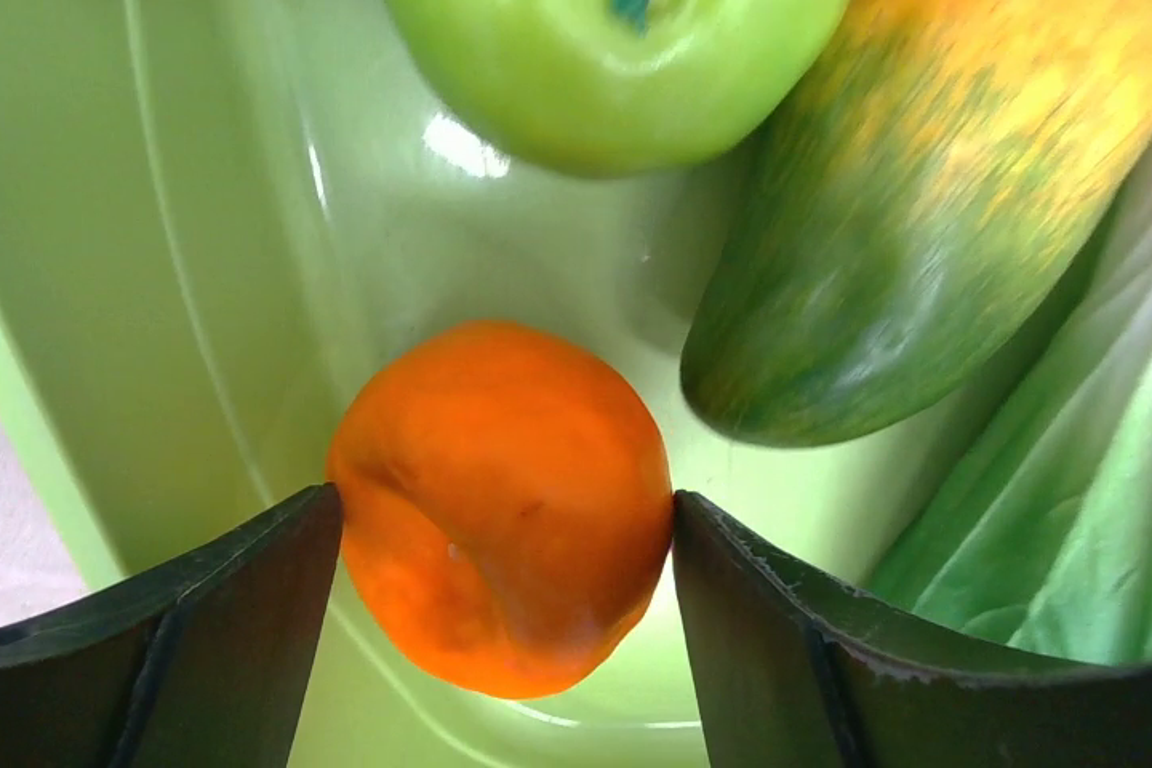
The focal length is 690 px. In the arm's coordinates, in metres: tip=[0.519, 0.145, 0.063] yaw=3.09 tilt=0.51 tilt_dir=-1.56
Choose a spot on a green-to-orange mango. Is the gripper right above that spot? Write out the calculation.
Green-to-orange mango: pixel (951, 143)
Where the gripper would land: (504, 501)
Error right in the picture ~ 0.072 m
Error up in the picture ~ 0.074 m
Picture right, in the arm's axes = (cos(yaw), sin(yaw)) = (cos(3.09), sin(3.09)) = (-0.999, 0.052)
Picture up, in the arm's axes = (-sin(yaw), cos(yaw)) = (-0.052, -0.999)
Move = error right * picture right + error up * picture up = 0.072 * (-0.999, 0.052) + 0.074 * (-0.052, -0.999) = (-0.076, -0.070) m
Goal = tip + move = (0.519, 0.145) + (-0.076, -0.070) = (0.443, 0.075) m
Length of the move = sqrt((-0.076)**2 + (-0.070)**2) = 0.103 m
Lined up (within 0.02 m)? 0.103 >= 0.02, so no
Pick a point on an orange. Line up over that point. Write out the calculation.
Orange: pixel (498, 472)
Where the gripper would land: (504, 501)
Error right in the picture ~ 0.000 m
Error up in the picture ~ 0.016 m
Picture right, in the arm's axes = (cos(yaw), sin(yaw)) = (cos(3.09), sin(3.09)) = (-0.999, 0.052)
Picture up, in the arm's axes = (-sin(yaw), cos(yaw)) = (-0.052, -0.999)
Move = error right * picture right + error up * picture up = 0.000 * (-0.999, 0.052) + 0.016 * (-0.052, -0.999) = (-0.001, -0.016) m
Goal = tip + move = (0.519, 0.145) + (-0.001, -0.016) = (0.518, 0.129) m
Length of the move = sqrt((-0.001)**2 + (-0.016)**2) = 0.016 m
Lined up already (within 0.02 m)? 0.016 < 0.02, so yes
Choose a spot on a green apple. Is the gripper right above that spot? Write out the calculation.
Green apple: pixel (607, 87)
Where the gripper would land: (504, 501)
Error right in the picture ~ 0.017 m
Error up in the picture ~ 0.080 m
Picture right, in the arm's axes = (cos(yaw), sin(yaw)) = (cos(3.09), sin(3.09)) = (-0.999, 0.052)
Picture up, in the arm's axes = (-sin(yaw), cos(yaw)) = (-0.052, -0.999)
Move = error right * picture right + error up * picture up = 0.017 * (-0.999, 0.052) + 0.080 * (-0.052, -0.999) = (-0.021, -0.079) m
Goal = tip + move = (0.519, 0.145) + (-0.021, -0.079) = (0.498, 0.066) m
Length of the move = sqrt((-0.021)**2 + (-0.079)**2) = 0.082 m
Lined up (within 0.02 m)? 0.082 >= 0.02, so no
